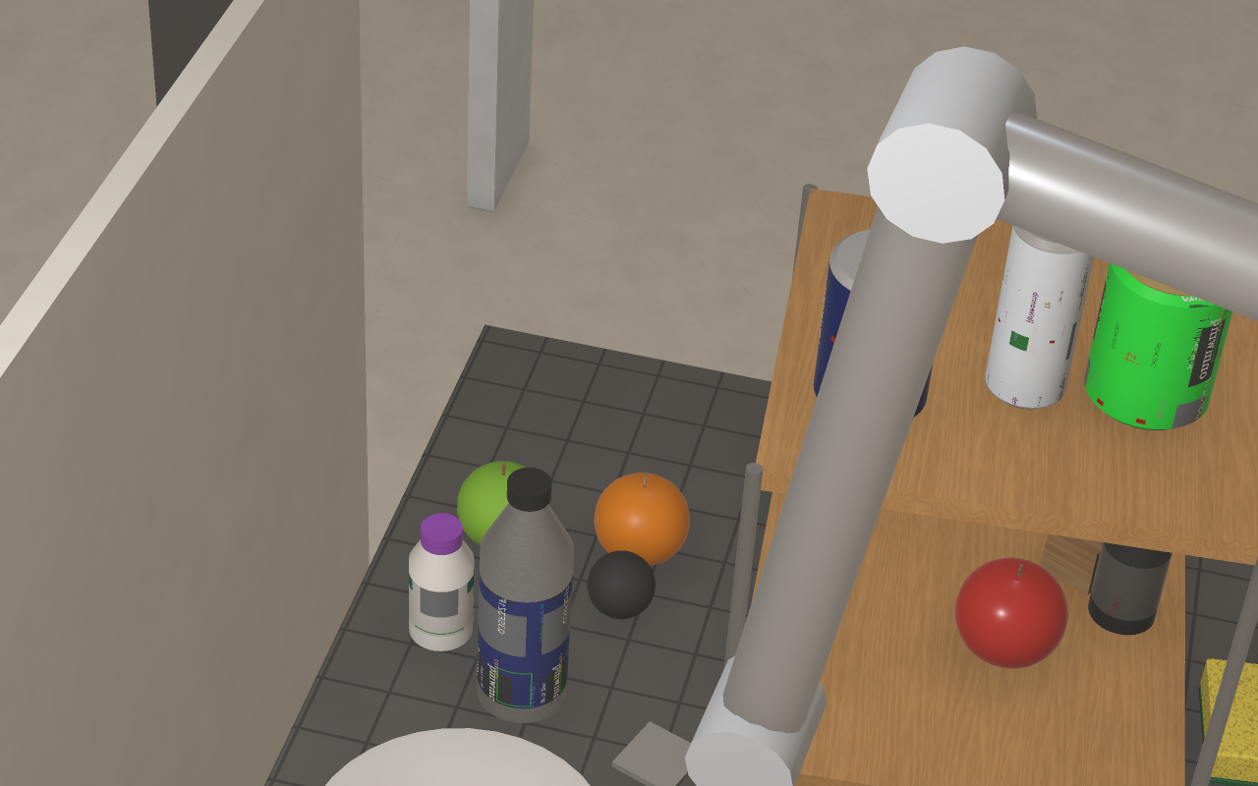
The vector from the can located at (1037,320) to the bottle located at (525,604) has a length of 40 centimeters.
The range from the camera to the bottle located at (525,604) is 174 centimeters.
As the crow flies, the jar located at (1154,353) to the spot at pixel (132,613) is 71 centimeters.
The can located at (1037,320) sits 161 centimeters from the camera.
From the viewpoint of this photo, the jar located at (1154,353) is 160 centimeters away.
